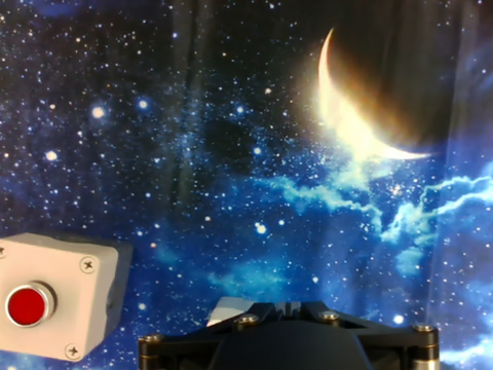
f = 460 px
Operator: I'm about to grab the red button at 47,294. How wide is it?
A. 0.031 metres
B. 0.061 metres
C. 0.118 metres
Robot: A. 0.031 metres
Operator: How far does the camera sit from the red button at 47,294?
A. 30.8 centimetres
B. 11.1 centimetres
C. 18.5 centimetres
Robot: A. 30.8 centimetres
